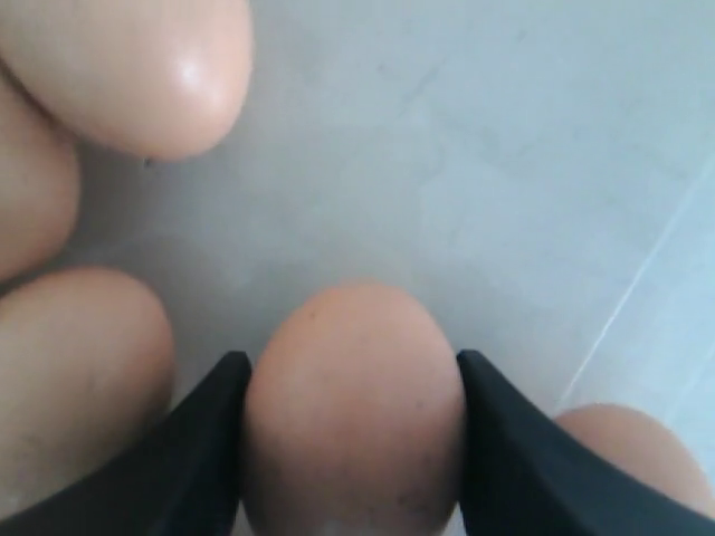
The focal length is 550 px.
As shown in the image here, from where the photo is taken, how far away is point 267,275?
5.32 inches

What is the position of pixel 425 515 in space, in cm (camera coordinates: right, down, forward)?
(1.1, 4.2, 8.6)

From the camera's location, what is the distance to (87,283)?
0.107m

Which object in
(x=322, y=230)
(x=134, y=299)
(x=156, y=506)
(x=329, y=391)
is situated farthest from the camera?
(x=322, y=230)

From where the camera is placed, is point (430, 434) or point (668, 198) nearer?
point (430, 434)

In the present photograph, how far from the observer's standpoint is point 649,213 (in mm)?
132

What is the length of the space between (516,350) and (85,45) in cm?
11.1

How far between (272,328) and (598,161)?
0.088 m

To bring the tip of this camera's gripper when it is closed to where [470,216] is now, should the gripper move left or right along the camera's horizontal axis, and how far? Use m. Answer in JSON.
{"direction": "right", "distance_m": 0.028}

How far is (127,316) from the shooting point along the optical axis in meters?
0.106

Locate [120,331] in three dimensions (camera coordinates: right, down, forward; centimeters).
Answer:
(-4.4, 1.6, 10.4)

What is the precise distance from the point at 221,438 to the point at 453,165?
79 mm

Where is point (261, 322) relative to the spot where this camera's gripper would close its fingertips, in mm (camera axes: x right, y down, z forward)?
(-23, -13, 16)

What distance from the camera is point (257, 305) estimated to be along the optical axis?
0.446 ft

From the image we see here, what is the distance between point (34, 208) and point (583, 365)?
0.124 m

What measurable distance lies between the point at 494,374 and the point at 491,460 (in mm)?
17

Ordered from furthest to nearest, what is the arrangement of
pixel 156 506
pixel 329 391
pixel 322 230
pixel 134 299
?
1. pixel 322 230
2. pixel 134 299
3. pixel 329 391
4. pixel 156 506

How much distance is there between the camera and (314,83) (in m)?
0.129

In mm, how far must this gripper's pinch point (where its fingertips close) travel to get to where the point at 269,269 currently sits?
36

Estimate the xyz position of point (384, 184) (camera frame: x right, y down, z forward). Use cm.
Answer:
(0.7, -1.5, 13.2)

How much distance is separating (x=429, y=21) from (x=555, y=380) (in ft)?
0.299

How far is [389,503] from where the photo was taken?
0.084 m

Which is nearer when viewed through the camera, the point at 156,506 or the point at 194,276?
the point at 156,506

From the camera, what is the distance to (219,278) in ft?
0.444

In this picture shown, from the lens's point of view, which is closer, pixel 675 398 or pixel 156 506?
pixel 156 506

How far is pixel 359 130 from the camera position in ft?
0.428
